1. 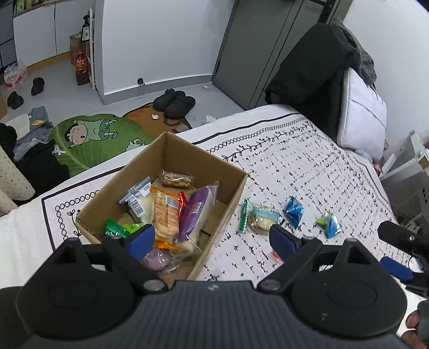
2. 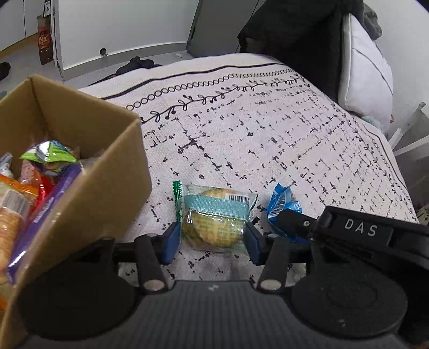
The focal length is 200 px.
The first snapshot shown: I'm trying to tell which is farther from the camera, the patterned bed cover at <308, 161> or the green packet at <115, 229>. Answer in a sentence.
Between the patterned bed cover at <308, 161> and the green packet at <115, 229>, the greater distance from the camera belongs to the patterned bed cover.
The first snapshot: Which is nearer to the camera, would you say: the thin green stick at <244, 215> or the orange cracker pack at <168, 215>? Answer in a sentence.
In the comparison between the thin green stick at <244, 215> and the orange cracker pack at <168, 215>, the closer to the camera is the orange cracker pack.
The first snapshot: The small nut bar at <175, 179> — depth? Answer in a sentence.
The range from the camera to the small nut bar at <175, 179> is 34.5 cm.
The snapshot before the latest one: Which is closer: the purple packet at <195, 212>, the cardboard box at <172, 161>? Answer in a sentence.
Between the purple packet at <195, 212> and the cardboard box at <172, 161>, the one more in the foreground is the purple packet.
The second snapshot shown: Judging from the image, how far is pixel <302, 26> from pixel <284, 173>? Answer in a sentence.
The segment joining pixel <302, 26> and pixel <284, 173> has a length of 37.6 cm.
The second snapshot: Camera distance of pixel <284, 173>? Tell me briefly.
The camera sees pixel <284, 173> at a depth of 23.8 cm.
